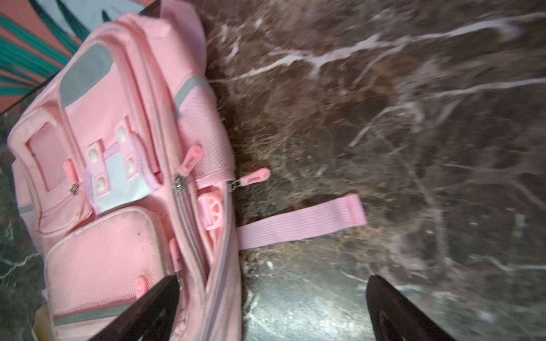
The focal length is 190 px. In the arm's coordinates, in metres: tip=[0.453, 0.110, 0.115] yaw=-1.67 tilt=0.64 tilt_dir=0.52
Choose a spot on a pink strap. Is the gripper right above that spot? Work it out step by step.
Pink strap: at (325, 218)
Going straight down, the gripper lands at: (307, 239)
Error right in the image ≈ 0.016 m
Error up in the image ≈ 0.019 m
Image right, in the arm's axes = (cos(yaw), sin(yaw)) = (cos(-1.67), sin(-1.67)) = (-0.099, -0.995)
Image up, in the arm's axes = (-sin(yaw), cos(yaw)) = (0.995, -0.099)
Move = error right × image right + error up × image up = 0.016 × (-0.099, -0.995) + 0.019 × (0.995, -0.099) = (0.017, -0.018) m
New position = tip + move = (0.453, 0.110) + (0.017, -0.018) = (0.470, 0.092) m
Length of the move = √(0.017² + (-0.018)²) = 0.025 m
Lined up (within 0.02 m)? 0.025 ≥ 0.02, so no
